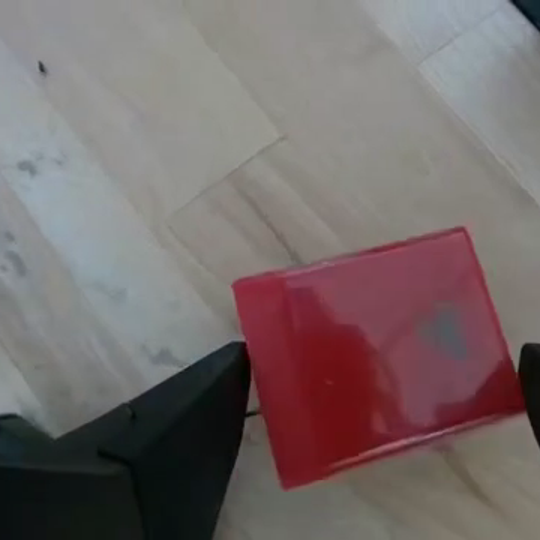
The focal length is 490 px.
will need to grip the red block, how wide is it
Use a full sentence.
The red block has a width of 5.7cm.

